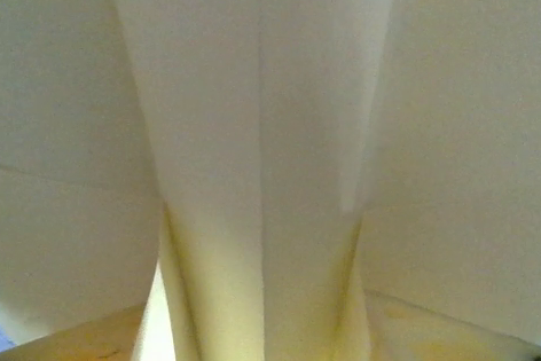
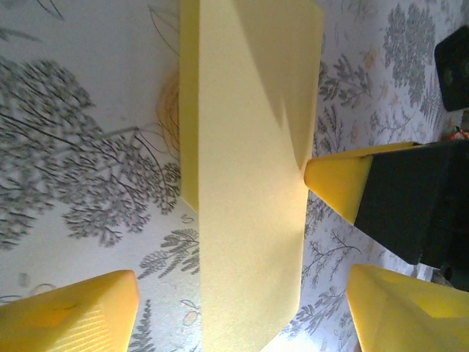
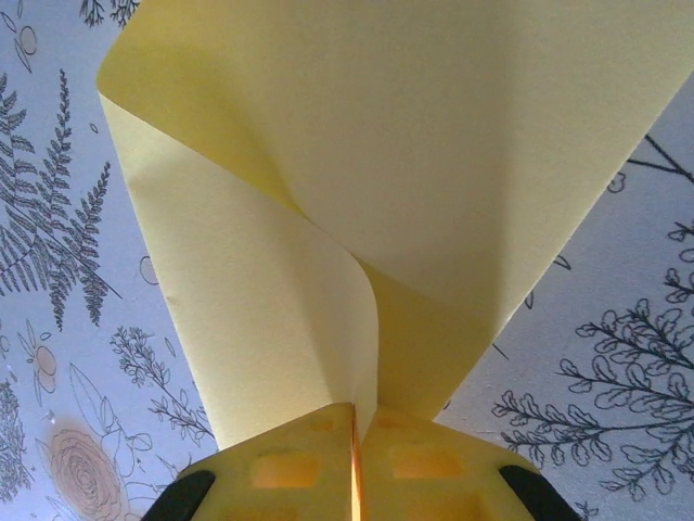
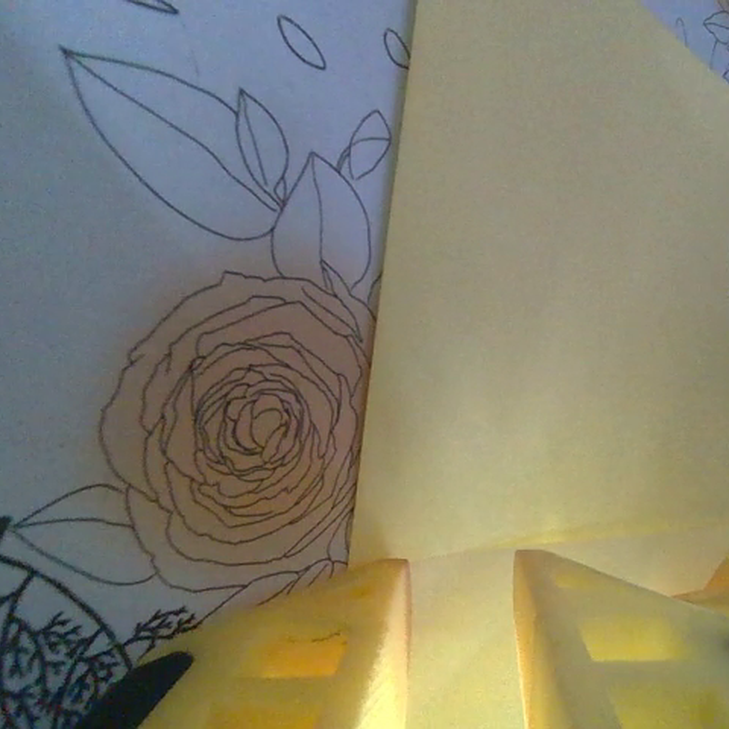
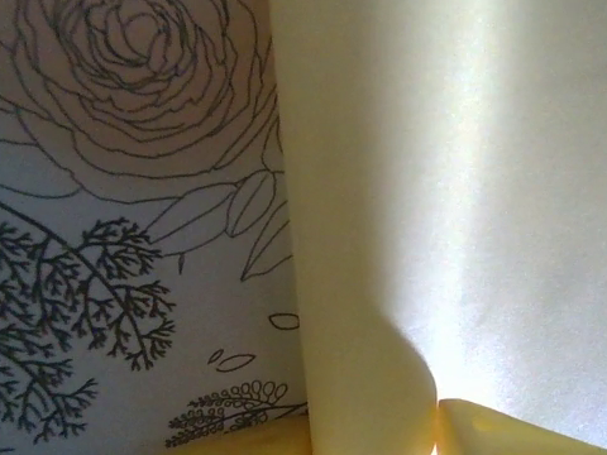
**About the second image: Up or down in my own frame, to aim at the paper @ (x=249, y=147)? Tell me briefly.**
To point right at the paper @ (x=249, y=147), the image-frame shift for the gripper is up.

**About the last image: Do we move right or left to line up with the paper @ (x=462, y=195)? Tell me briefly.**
The lateral correction needed for the paper @ (x=462, y=195) is to the right.

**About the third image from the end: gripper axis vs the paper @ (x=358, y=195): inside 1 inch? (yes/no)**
no

